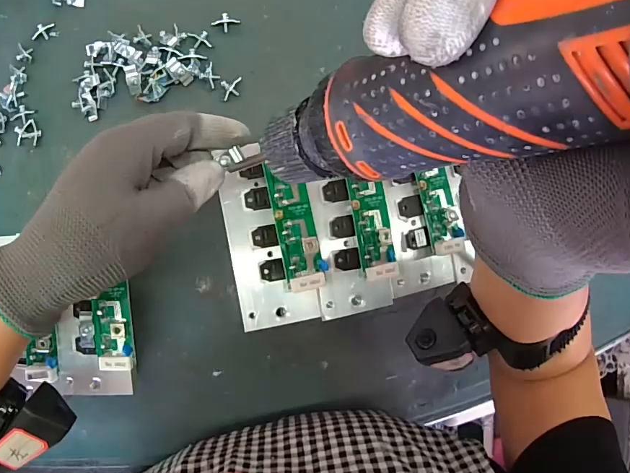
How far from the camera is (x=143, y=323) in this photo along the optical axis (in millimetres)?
336

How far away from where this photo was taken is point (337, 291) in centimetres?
31.9

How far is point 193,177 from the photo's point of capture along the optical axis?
217 mm

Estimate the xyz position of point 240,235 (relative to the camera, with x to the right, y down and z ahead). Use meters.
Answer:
(-0.052, -0.001, 0.306)

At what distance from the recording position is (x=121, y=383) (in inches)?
11.16

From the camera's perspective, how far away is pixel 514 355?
228 mm

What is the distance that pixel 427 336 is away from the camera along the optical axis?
232 mm

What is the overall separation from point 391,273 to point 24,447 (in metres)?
0.258

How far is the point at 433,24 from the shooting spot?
3.24 inches

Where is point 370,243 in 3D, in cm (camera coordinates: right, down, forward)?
(3.9, 0.5, 31.4)

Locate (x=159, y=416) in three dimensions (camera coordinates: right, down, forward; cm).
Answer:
(-12.2, 15.3, 33.5)

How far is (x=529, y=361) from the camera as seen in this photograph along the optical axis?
0.225 metres

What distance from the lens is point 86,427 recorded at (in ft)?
1.041
